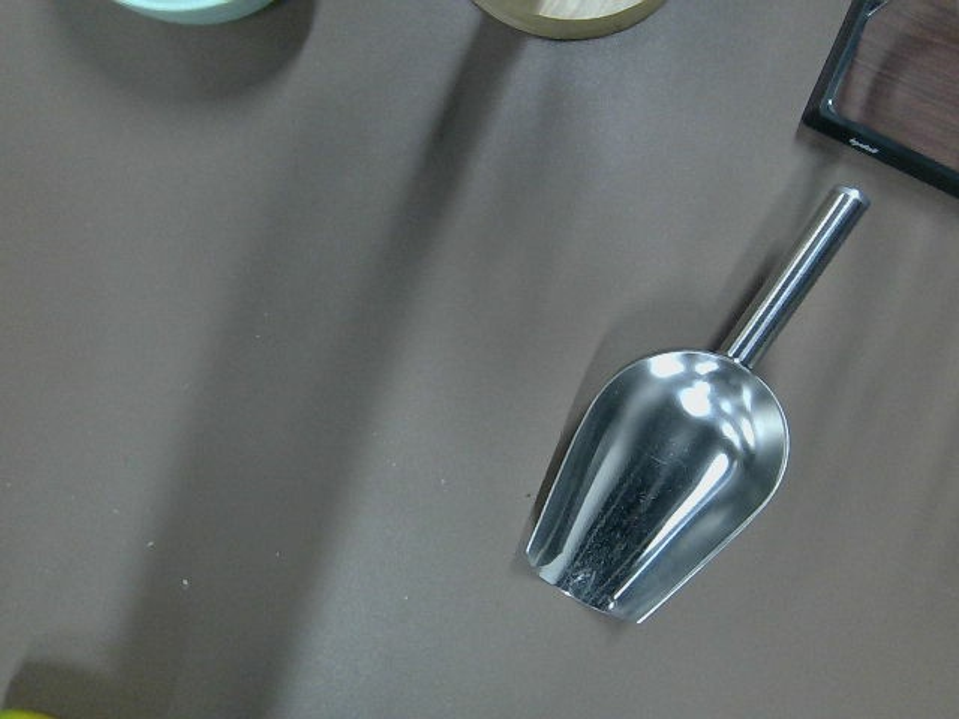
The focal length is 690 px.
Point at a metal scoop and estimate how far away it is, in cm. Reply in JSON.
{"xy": [675, 460], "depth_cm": 34.4}
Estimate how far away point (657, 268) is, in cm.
36.5
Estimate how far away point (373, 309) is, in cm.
35.8
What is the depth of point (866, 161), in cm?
37.0
